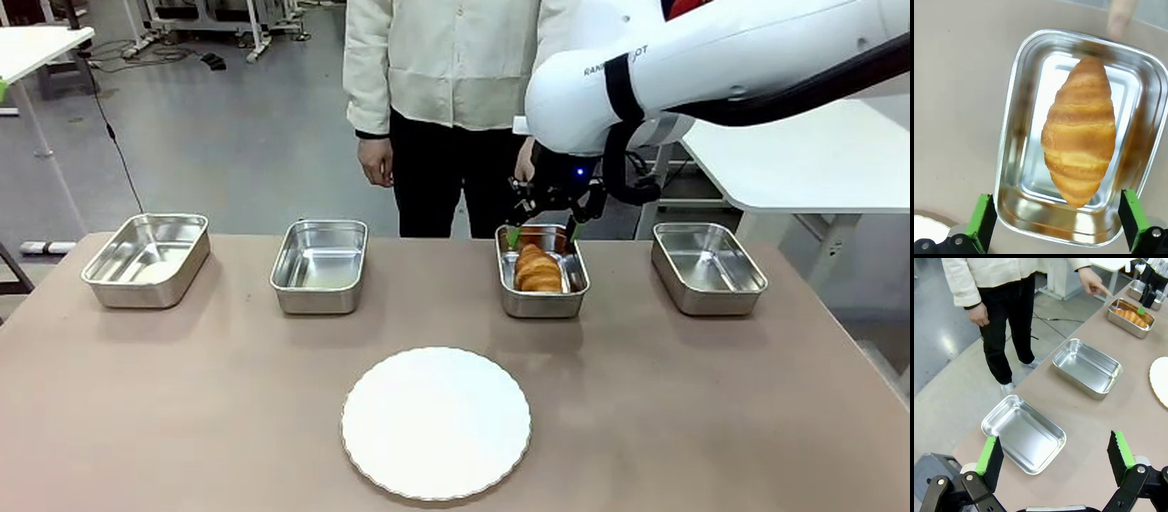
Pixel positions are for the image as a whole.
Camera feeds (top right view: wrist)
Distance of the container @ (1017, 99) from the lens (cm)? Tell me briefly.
Maybe 19.3 centimetres.
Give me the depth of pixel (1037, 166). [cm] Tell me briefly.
Roughly 24.8 centimetres.
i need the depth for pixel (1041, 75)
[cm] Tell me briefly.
22.1 centimetres, roughly.
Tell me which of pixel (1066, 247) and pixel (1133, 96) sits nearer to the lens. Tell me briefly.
Pixel (1133, 96), by the look of it.
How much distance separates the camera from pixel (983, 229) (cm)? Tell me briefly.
Approximately 10.8 centimetres.
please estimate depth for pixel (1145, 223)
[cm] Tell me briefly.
Depth: 9.5 centimetres.
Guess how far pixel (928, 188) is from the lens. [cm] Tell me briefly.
Close to 28.0 centimetres.
